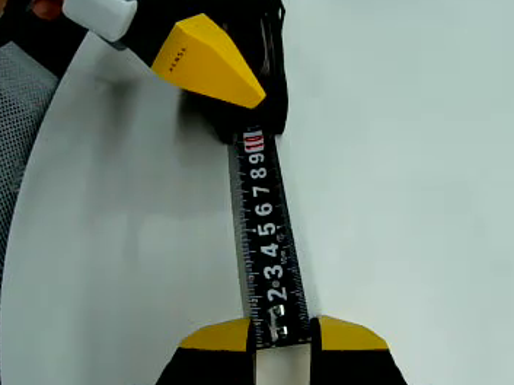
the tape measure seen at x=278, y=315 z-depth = 10.6 cm.
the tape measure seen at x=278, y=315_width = 2.2 cm.
